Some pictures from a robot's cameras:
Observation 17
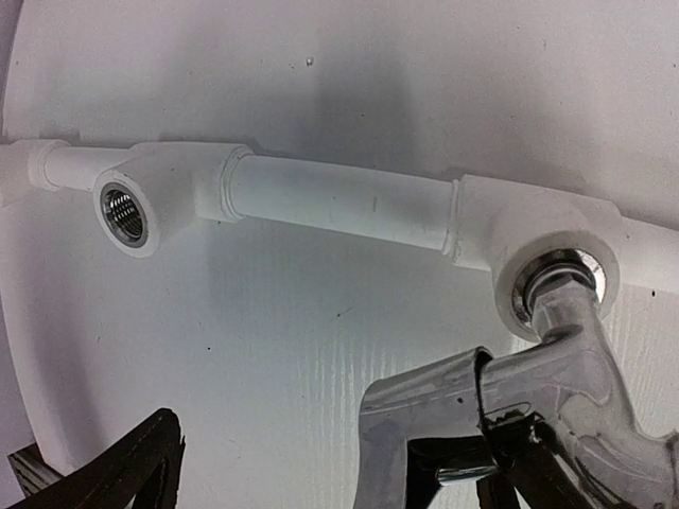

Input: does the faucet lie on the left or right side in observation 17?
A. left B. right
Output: B
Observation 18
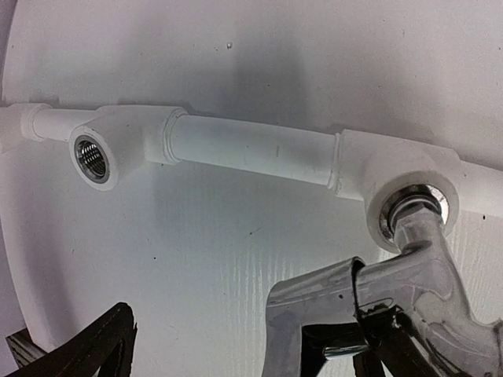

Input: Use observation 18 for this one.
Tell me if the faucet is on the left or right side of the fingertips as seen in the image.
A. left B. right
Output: B
